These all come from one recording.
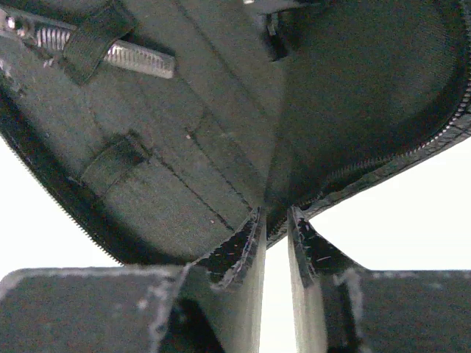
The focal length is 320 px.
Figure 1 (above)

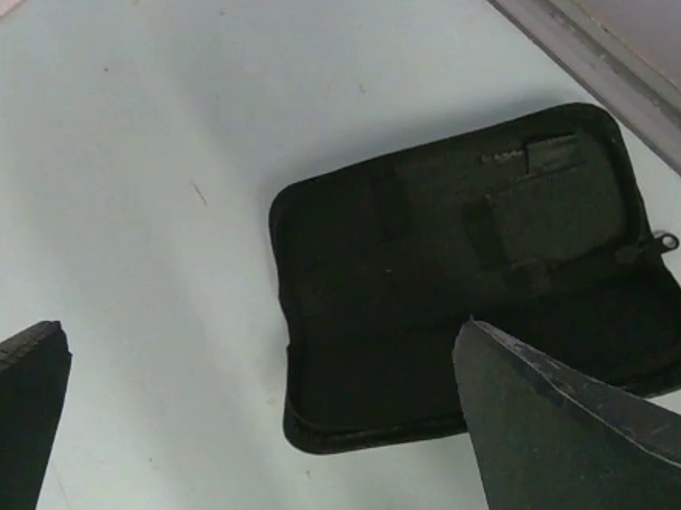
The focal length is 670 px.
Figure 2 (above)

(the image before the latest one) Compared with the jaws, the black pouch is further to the right in the image.
